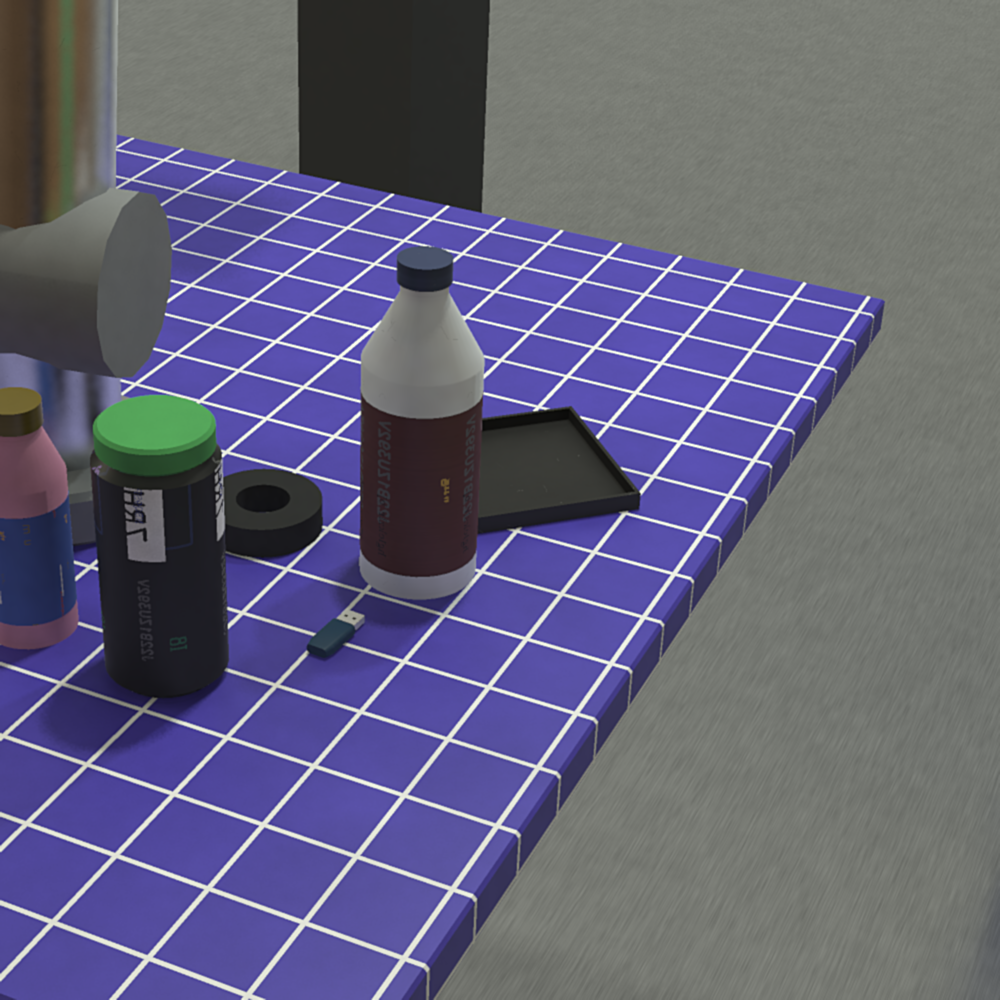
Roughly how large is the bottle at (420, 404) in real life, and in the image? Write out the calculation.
True size ≈ 20.0 cm
Edge pixels: (417, 598), (424, 246)
Size in pixels = √((424 − 417)² + (598 − 246)²) = 352 px
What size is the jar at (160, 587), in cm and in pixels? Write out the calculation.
True size ≈ 15.6 cm
Edge pixels: (153, 395), (164, 697)
Size in pixels = √((164 − 153)² + (697 − 395)²) = 302 px
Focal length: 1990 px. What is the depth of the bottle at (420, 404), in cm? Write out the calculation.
Distance from the camera = focal length × true size / size in pixels = 1990 × 20.0 / 352 = 113.1 cm
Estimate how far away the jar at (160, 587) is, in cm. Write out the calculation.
Distance from the camera = focal length × true size / size in pixels = 1990 × 15.6 / 302 = 102.8 cm
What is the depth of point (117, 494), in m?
0.965
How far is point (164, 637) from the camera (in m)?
1.005
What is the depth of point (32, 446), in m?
1.015
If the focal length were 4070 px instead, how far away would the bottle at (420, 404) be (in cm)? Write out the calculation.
Distance from the camera = focal length × true size / size in pixels = 4070 × 20.0 / 352 = 231.2 cm
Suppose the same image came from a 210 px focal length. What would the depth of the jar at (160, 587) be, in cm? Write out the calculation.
Distance from the camera = focal length × true size / size in pixels = 210 × 15.6 / 302 = 10.8 cm
